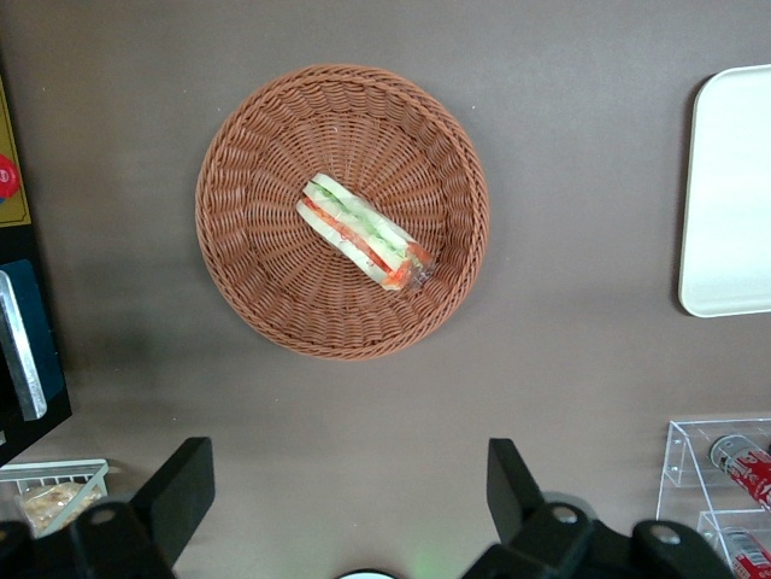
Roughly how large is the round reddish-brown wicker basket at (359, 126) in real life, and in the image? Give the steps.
Physical size ≈ 29.0 cm
Edges: (342, 65), (342, 358)
Size in the image = 358 - 65 = 293 px
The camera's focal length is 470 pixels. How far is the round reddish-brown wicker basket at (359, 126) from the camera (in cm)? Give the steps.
Distance = focal length × physical size / size in the image = 470 × 29.0 / 293 = 46.5 cm
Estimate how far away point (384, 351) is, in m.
0.50
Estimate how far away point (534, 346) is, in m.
0.56
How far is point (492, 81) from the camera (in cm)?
47.8
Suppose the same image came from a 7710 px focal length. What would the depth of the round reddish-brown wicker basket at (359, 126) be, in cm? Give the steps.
Distance = focal length × physical size / size in the image = 7710 × 29.0 / 293 = 763.1 cm
